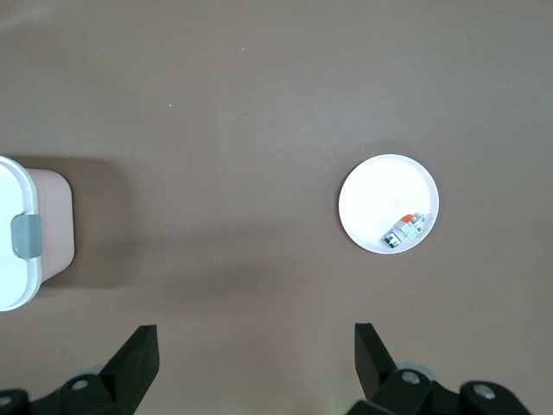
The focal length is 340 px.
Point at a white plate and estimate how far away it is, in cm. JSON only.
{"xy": [389, 188], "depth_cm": 62.4}
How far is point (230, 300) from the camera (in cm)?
65.9
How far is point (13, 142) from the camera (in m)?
0.63
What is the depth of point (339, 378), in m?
0.67
